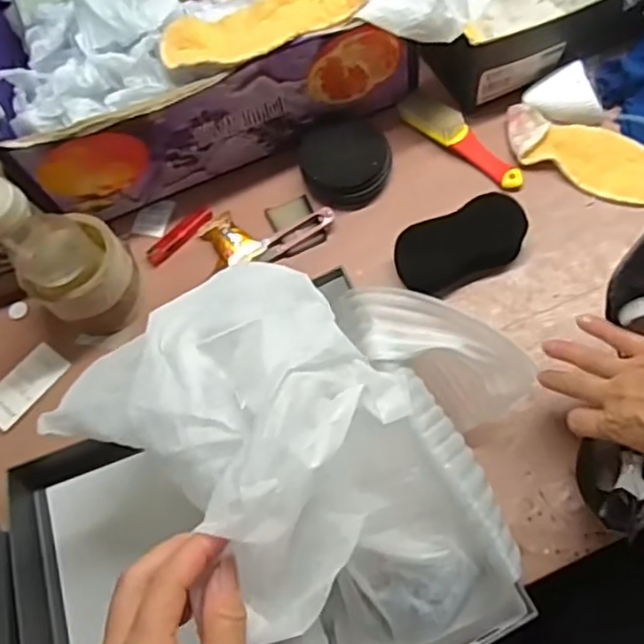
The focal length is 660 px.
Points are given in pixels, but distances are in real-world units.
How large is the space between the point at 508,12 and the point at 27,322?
2.014ft

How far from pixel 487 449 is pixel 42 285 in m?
0.414

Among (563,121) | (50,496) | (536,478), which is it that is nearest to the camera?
(536,478)

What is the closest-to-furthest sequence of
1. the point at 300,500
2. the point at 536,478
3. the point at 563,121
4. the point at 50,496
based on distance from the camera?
the point at 300,500 < the point at 536,478 < the point at 50,496 < the point at 563,121

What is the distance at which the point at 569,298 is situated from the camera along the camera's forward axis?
1.965 ft

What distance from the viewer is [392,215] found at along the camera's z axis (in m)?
0.663

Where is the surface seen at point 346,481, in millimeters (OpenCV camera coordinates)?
(17, 94, 396)

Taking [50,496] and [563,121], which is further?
[563,121]

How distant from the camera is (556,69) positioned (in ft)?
2.239

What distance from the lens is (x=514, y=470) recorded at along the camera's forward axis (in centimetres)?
55.3

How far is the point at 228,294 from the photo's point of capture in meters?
0.436

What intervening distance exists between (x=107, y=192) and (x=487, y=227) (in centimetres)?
37.6

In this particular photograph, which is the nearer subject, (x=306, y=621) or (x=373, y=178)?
(x=306, y=621)

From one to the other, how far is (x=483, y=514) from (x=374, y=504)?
86mm

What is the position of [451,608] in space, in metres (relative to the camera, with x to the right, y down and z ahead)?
(0.092, 0.198, 0.458)

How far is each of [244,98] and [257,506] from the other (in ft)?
1.383

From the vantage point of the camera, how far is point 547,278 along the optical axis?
612 mm

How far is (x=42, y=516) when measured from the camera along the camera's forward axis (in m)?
0.598

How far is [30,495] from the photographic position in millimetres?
596

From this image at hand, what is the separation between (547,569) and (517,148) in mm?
404

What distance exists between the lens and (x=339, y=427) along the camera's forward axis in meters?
0.350

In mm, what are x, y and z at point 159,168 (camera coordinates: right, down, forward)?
(-157, -152, 663)

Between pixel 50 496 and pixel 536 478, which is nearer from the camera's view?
pixel 536 478
